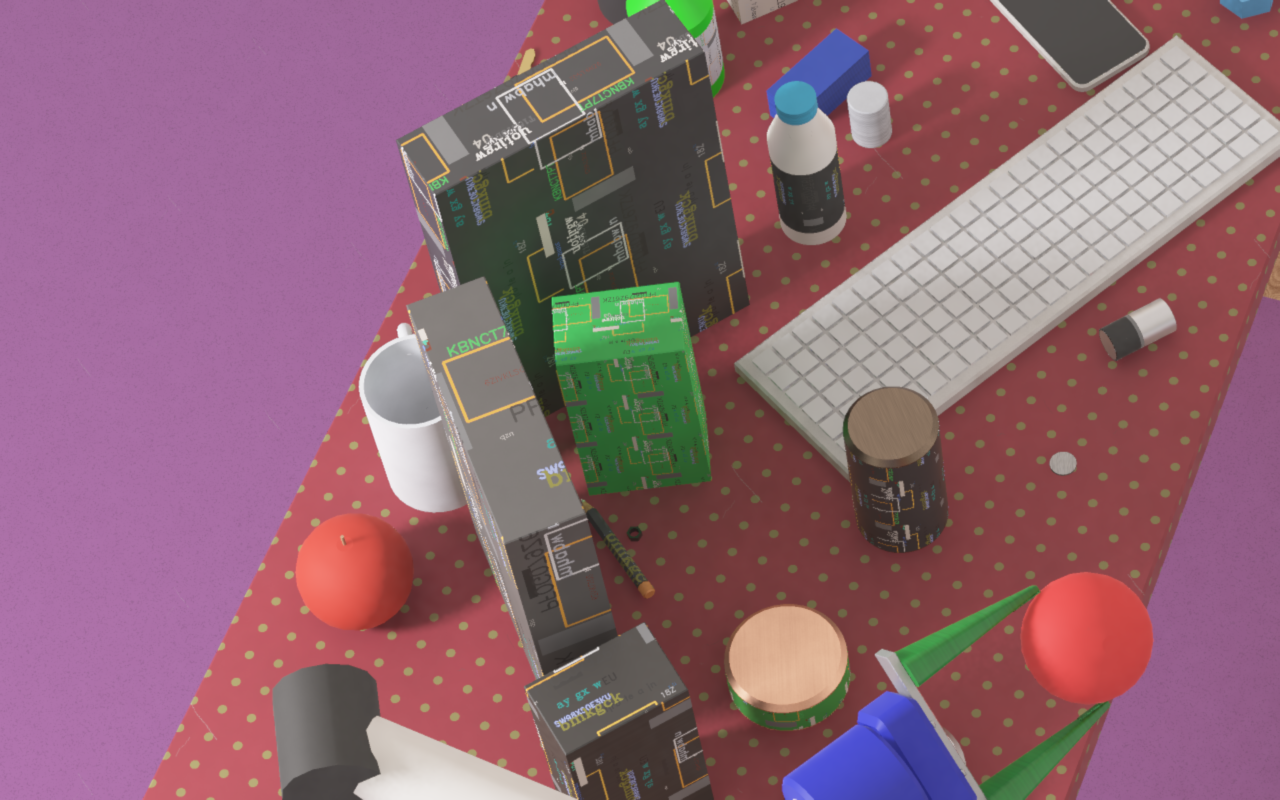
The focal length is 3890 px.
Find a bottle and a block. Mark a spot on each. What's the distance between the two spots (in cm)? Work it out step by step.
Bottle: pixel (805, 167), depth ≈ 281.0 cm
Block: pixel (828, 71), depth ≈ 293.8 cm
Gap across the image ≈ 8.3 cm
Depth gap = 293.8 - 281.0 = 12.8 cm
Distance = sqrt(gap across the image^2 + depth gap^2) = sqrt(8.3^2 + 12.8^2) = 15.3 cm
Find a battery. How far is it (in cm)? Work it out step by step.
Location: (1137, 329)
Edges: (1104, 346), (1171, 312)
Size in pixels = sqrt((1171 - 1104)^2 + (346 - 312)^2) = 75 px
Real size ≈ 5.5 cm
Distance from the camera = focal length * real size / size in pixels = 3890 * 5.5 / 75 = 285.3 cm
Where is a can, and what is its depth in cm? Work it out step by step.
Location: (896, 469)
Edges: (849, 475), (943, 463)
Size in pixels = sqrt((943 - 849)^2 + (475 - 463)^2) = 95 px
Real size ≈ 6.5 cm
Distance from the camera = focal length * real size / size in pixels = 3890 * 6.5 / 95 = 266.2 cm
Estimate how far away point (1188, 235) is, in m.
2.854
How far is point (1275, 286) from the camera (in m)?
3.856
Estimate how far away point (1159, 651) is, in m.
3.677
